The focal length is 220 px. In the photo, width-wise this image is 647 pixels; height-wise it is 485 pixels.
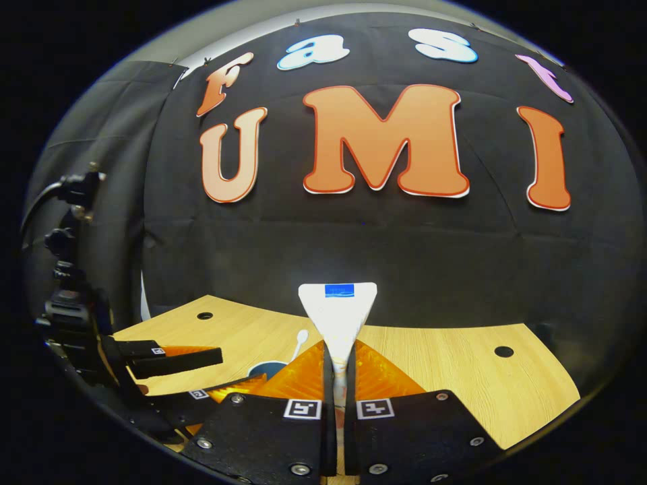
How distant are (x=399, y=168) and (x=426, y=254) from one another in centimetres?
20.3

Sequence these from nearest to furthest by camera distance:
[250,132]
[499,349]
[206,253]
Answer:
1. [499,349]
2. [250,132]
3. [206,253]

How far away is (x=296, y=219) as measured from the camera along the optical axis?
49.0 centimetres

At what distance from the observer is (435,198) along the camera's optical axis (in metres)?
0.367

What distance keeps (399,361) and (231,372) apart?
0.331 metres

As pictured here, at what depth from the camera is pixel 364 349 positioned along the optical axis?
0.116m

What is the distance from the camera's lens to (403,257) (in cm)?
42.3

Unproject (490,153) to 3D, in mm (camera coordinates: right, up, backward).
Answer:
(324, 207, -293)

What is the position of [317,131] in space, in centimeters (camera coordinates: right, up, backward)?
(-1.8, 27.6, -41.5)

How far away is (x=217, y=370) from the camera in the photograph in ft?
1.020

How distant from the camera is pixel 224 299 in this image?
0.666 m

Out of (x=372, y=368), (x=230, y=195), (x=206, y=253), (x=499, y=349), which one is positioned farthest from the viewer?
(x=206, y=253)

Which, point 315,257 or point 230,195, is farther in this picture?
point 230,195

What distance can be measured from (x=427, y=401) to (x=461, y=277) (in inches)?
16.50

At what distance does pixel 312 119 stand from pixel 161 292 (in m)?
0.849

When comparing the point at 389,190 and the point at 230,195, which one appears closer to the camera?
the point at 389,190

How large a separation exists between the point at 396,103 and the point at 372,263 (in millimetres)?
398

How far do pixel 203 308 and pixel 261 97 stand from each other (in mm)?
735

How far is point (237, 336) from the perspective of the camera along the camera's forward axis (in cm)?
44.7

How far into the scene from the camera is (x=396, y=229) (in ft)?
1.355

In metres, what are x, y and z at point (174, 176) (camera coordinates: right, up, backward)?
(-0.534, 0.268, -0.598)

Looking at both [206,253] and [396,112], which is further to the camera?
[206,253]

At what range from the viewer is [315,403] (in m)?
0.060
